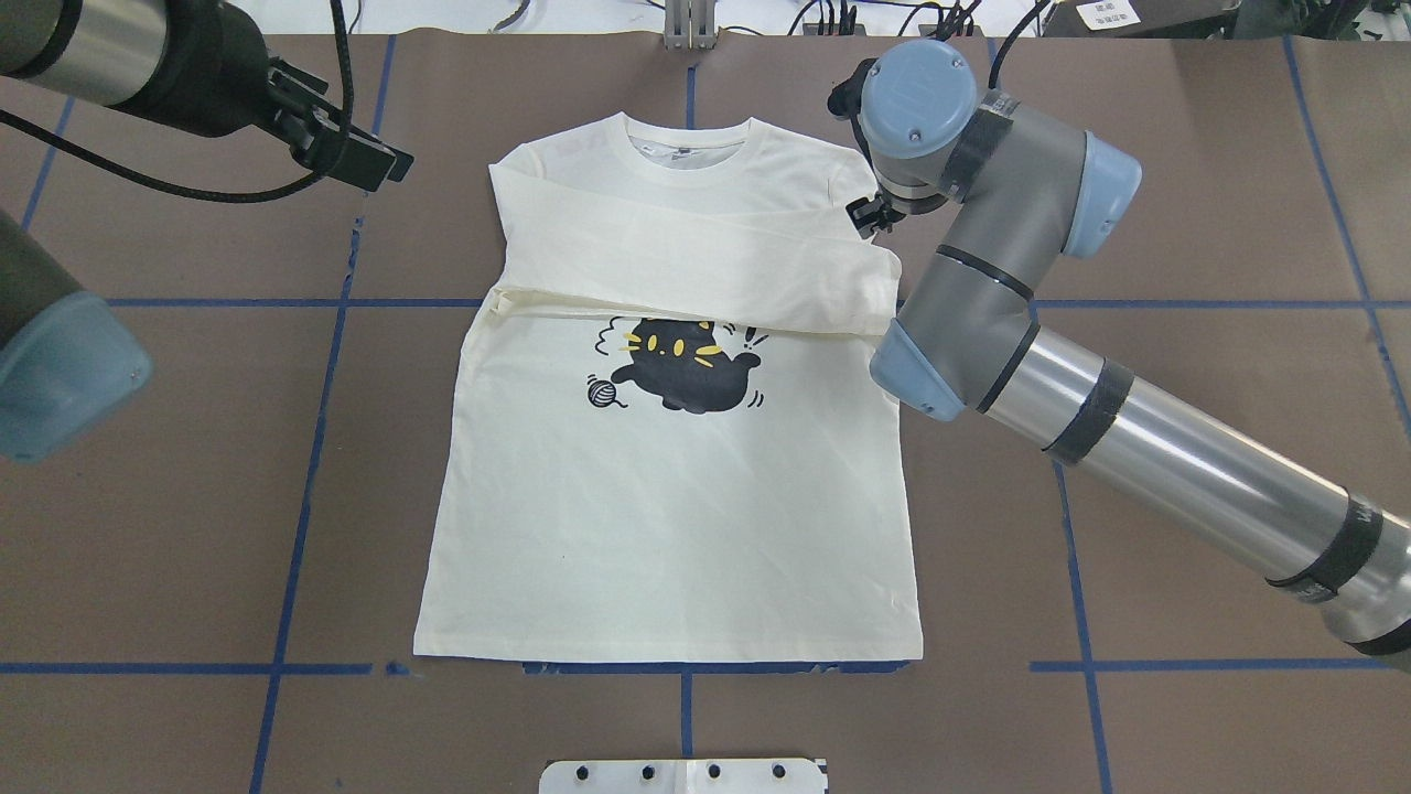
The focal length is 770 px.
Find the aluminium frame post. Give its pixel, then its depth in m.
(689, 24), 0.991 m
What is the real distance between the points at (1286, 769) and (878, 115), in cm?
73.0
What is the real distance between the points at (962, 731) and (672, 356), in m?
0.482
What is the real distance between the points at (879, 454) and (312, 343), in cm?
64.6
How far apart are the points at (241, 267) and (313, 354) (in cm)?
15.3
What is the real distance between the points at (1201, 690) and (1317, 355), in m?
0.421
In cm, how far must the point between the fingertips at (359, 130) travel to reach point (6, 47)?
23.2
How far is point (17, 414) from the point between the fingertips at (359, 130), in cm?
29.1
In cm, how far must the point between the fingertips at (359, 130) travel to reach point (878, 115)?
36.3
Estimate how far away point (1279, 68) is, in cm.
102.9
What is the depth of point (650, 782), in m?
0.707
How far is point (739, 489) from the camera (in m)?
0.821
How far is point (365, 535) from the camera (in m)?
0.797
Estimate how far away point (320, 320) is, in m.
0.890
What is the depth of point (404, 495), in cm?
81.7
